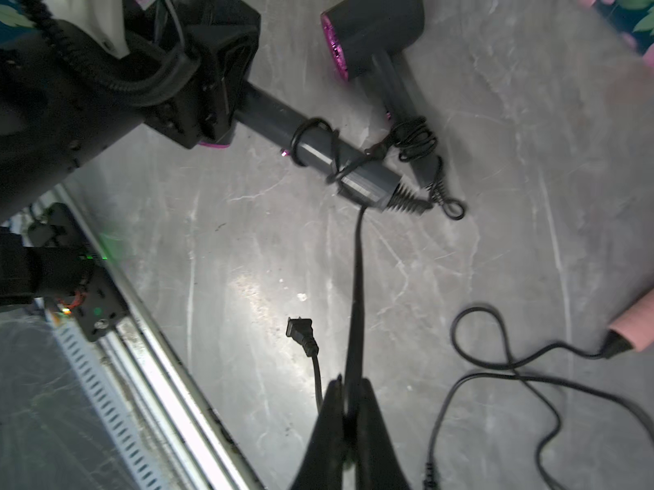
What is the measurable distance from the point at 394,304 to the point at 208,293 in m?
0.263

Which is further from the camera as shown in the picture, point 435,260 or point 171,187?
point 171,187

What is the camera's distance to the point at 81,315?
0.429 meters

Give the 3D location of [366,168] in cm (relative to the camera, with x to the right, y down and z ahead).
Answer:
(3.5, -6.2, 23.3)

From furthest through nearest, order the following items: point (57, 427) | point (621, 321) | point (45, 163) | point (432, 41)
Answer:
point (57, 427)
point (432, 41)
point (621, 321)
point (45, 163)

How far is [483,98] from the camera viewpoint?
345 mm

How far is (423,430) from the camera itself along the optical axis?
0.344 meters

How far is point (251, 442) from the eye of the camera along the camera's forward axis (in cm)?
38.5

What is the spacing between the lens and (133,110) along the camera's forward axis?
181mm

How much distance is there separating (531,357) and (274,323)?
0.326 m

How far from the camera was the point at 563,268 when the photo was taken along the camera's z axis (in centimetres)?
32.0

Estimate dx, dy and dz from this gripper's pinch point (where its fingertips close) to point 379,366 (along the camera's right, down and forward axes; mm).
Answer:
(63, 98, 260)

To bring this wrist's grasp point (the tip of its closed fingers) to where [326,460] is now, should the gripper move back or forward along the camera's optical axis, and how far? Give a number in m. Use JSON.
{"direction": "back", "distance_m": 0.033}

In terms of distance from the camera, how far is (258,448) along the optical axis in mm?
383

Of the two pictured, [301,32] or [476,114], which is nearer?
[476,114]

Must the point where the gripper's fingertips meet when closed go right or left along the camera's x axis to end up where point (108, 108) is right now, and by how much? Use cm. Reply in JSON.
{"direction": "left", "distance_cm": 13.4}

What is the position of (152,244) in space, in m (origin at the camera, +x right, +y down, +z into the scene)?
(-0.260, -0.002, 0.426)

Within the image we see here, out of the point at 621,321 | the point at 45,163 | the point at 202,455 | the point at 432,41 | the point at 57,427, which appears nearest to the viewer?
the point at 45,163

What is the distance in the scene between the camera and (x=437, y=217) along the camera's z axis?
1.149 ft

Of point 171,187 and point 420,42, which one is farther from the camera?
point 171,187

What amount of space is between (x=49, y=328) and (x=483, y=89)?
0.709 meters

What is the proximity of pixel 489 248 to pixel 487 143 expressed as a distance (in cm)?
12.7

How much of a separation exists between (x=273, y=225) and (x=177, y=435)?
1.007 ft

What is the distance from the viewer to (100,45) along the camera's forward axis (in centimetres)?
15.8

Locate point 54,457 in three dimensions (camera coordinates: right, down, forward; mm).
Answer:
(-400, 291, 436)

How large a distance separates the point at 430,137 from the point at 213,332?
37.7 cm

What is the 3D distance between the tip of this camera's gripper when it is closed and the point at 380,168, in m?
0.183
